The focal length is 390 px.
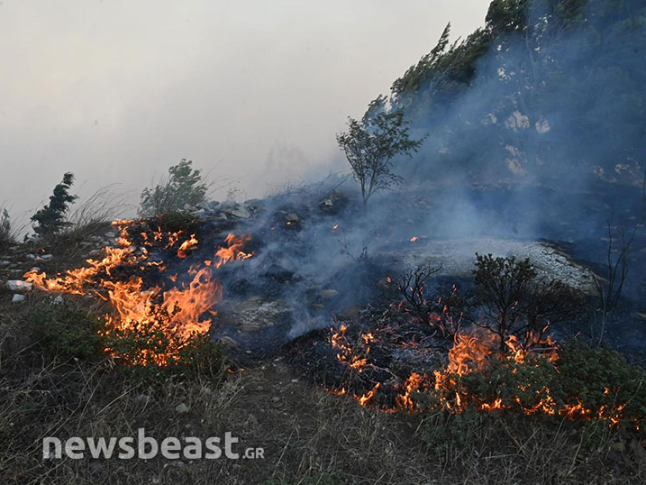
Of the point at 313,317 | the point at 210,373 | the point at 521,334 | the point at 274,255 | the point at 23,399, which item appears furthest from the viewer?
the point at 274,255

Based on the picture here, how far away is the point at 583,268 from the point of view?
6.29m

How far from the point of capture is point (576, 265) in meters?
6.38

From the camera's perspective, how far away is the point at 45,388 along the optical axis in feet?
9.43

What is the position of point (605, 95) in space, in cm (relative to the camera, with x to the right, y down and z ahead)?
(663, -347, 937)

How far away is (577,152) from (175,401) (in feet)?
36.8

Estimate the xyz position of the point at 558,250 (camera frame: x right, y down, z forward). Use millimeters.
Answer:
(4248, 140, 7181)

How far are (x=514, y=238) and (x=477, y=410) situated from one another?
6105 mm

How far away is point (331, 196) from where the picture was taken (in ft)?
34.4

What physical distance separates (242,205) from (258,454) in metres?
7.07

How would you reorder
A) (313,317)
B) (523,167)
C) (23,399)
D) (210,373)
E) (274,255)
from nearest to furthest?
(23,399), (210,373), (313,317), (274,255), (523,167)

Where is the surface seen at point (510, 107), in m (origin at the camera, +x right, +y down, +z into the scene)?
(5.24, -3.77, 11.09)

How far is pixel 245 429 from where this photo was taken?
117 inches

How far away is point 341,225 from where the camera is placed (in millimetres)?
9106

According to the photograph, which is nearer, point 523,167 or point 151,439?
point 151,439

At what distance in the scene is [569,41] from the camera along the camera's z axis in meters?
9.68

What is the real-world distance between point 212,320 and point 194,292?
65cm

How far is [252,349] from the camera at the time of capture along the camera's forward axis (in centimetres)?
449

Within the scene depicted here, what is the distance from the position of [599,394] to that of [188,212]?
7.36m

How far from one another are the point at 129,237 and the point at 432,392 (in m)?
6.22

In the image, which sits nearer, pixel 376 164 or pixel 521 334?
pixel 521 334

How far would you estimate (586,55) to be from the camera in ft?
31.3

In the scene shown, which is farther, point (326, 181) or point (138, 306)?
point (326, 181)
